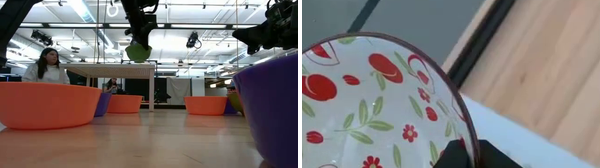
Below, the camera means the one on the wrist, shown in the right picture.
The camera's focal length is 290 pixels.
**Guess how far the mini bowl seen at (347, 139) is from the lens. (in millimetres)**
151 millimetres

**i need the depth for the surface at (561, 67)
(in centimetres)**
35.4 centimetres

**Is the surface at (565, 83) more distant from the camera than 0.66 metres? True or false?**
false

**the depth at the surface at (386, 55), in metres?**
0.127 metres

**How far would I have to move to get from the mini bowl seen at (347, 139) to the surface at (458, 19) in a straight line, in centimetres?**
129.8 centimetres

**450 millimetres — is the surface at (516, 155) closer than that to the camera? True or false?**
true

